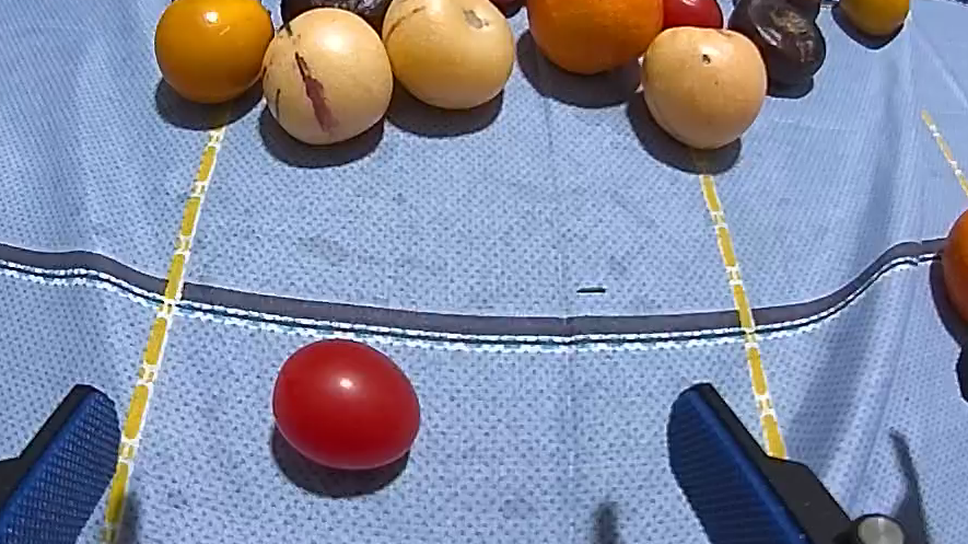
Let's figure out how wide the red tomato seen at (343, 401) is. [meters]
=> Approx. 0.030m.
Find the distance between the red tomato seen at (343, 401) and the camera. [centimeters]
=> Approx. 12.9cm.
